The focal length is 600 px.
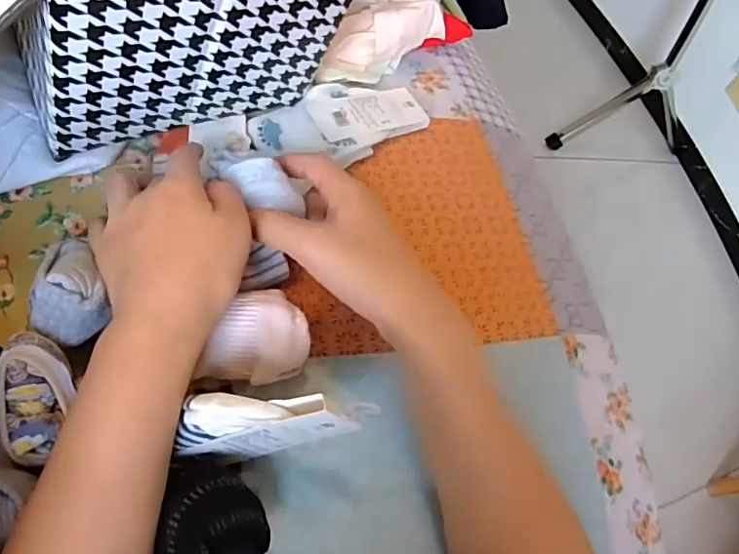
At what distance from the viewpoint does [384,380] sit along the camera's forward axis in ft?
1.20

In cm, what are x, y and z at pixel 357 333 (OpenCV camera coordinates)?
(-0.8, 3.5, 38.0)

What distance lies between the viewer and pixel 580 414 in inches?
15.41

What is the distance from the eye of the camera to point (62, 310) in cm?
28.8

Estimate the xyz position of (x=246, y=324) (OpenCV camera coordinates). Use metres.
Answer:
(-0.066, 0.026, 0.318)

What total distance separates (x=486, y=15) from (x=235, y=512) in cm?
82.4

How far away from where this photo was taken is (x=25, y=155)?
0.36 metres

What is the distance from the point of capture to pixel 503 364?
392mm

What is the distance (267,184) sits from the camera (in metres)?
0.35

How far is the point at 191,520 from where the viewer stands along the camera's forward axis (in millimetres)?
250

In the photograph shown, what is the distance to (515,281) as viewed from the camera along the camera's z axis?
431mm

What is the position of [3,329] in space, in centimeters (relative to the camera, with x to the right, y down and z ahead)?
(-22.2, 3.2, 31.6)

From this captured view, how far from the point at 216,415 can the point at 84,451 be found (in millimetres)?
63

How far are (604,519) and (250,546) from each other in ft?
0.77

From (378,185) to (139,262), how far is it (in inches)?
8.34

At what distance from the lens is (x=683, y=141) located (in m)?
1.46
